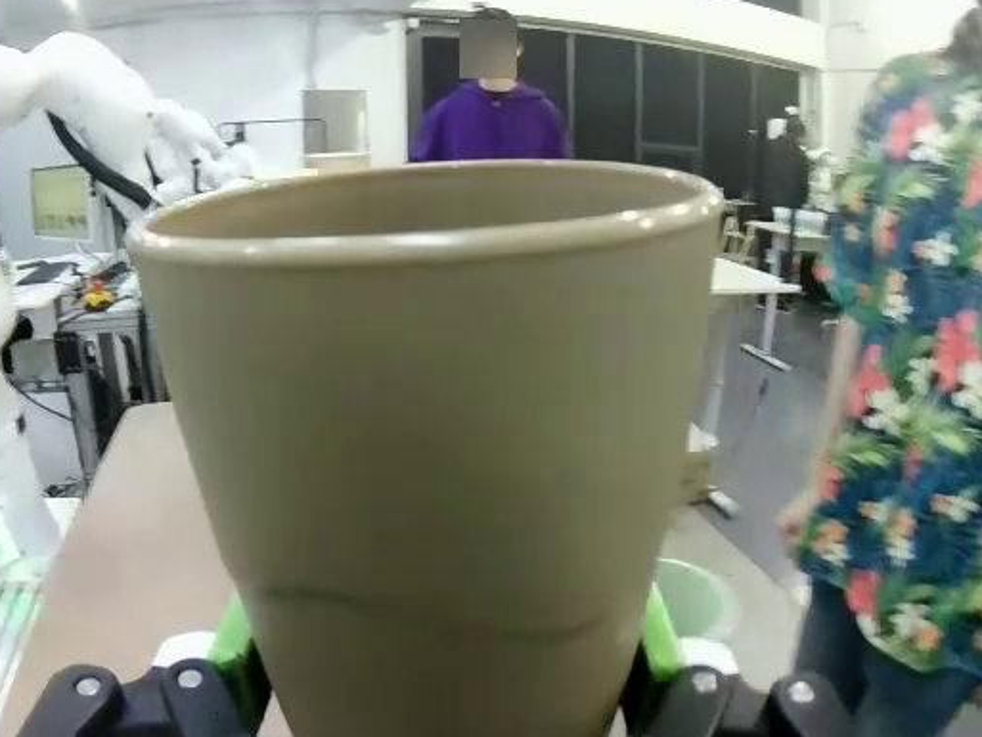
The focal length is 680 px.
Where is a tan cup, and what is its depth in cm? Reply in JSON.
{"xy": [433, 364], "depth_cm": 5.9}
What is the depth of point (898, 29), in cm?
431.7
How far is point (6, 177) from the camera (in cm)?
470.2
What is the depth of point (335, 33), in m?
5.594
